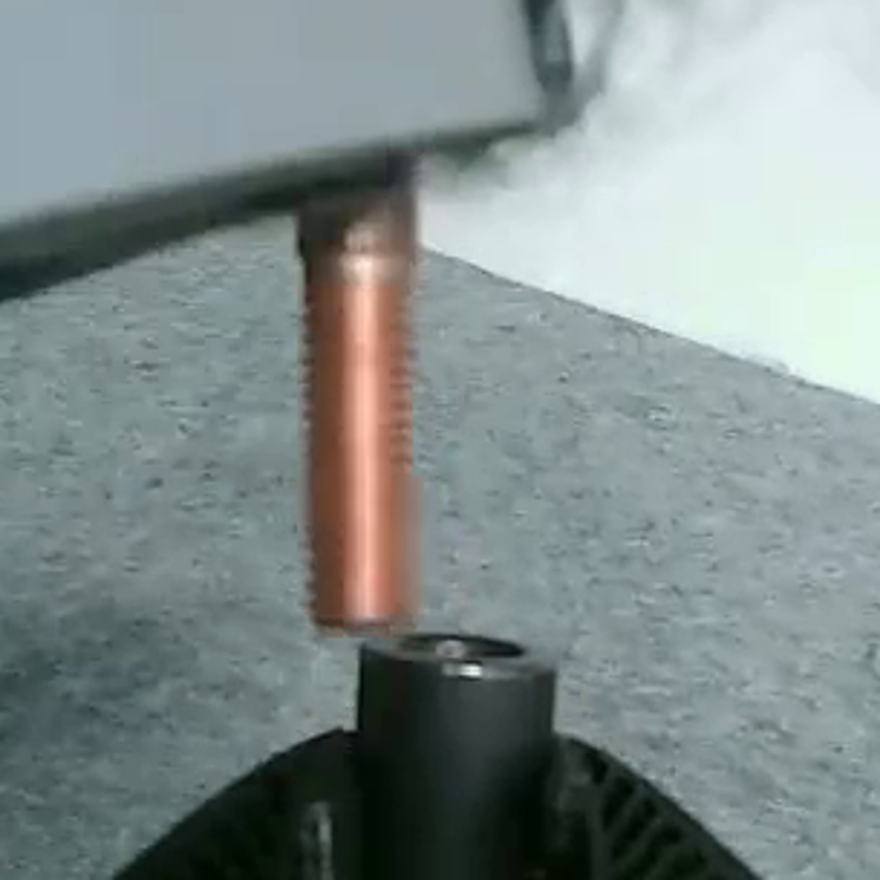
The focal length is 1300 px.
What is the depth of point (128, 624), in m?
0.326
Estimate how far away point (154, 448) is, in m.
0.396
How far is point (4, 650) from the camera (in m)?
0.312
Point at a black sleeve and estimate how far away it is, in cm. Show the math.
Pixel: (445, 829)
Edge pixels: (333, 837), (549, 852)
Span in the image = √((549 − 333)² + (852 − 837)²) = 217 px
Physical span ≈ 2.1 cm
Depth = focal length × physical span / span in the image = 1300 × 2.1 / 217 = 12.6 cm
